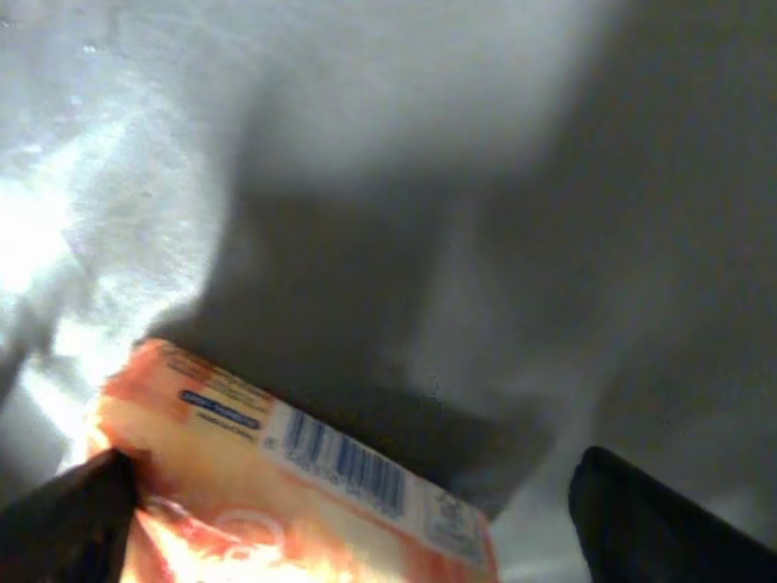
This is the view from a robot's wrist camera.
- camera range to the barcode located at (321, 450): 9 cm
